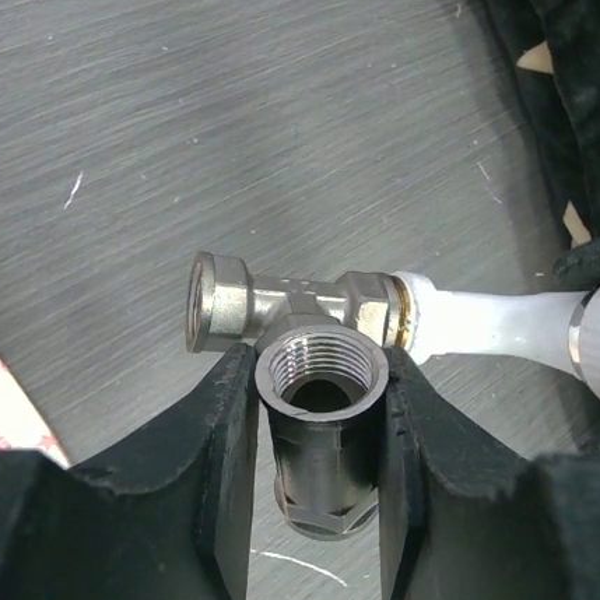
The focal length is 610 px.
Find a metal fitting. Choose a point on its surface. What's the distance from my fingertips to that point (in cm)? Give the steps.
Where the fingertips would meet: at (314, 356), depth ~ 14.9 cm
Metal fitting: at (322, 371), depth ~ 13.1 cm
Forward = object depth - fingertip depth = 13.1 - 14.9 = -1.8 cm
Right of the fingertips ~ 0.2 cm
Down from the fingertips ~ 0.1 cm
Total distance = sqrt(forward**2 + right**2 + down**2) = sqrt((-1.8)**2 + 0.2**2 + 0.1**2) = 1.8 cm
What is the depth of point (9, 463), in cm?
3.6
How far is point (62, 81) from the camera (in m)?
0.36
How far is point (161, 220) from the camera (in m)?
0.38
